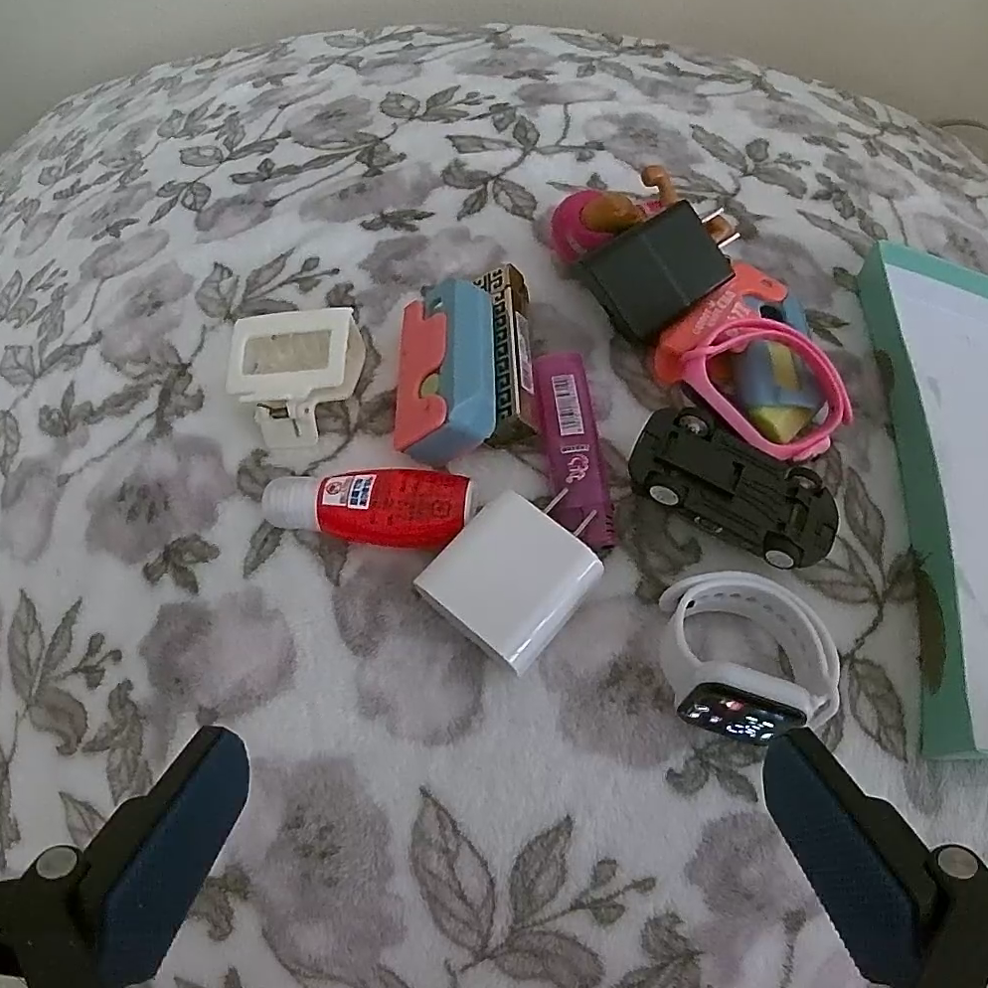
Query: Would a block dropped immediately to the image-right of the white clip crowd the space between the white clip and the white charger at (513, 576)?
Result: Yes.
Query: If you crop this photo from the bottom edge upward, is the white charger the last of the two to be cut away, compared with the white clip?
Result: No.
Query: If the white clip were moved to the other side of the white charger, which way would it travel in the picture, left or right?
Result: Right.
